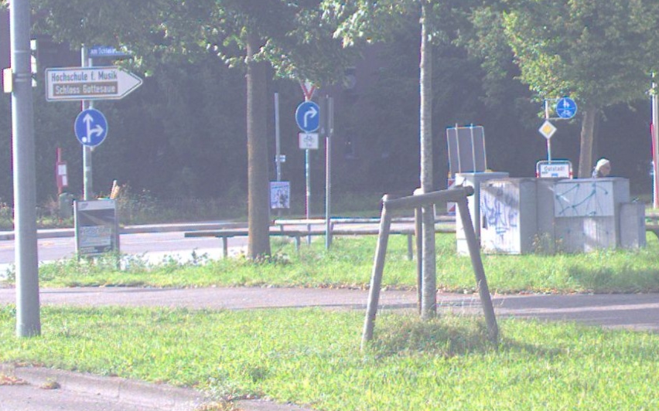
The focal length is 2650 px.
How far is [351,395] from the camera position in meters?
16.2

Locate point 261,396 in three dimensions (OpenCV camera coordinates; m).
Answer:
(-0.43, 1.20, 16.79)

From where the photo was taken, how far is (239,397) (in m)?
16.8

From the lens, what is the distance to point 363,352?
63.4ft

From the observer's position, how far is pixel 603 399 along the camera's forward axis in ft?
51.5

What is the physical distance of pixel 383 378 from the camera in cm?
1702

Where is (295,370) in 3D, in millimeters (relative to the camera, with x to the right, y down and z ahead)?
(-228, 1100, 17810)

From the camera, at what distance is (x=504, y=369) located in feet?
59.3

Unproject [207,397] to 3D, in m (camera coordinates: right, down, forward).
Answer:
(-0.80, 1.26, 17.56)

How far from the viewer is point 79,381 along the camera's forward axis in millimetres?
19593

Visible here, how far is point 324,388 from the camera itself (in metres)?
16.5

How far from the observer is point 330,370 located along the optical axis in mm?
17655
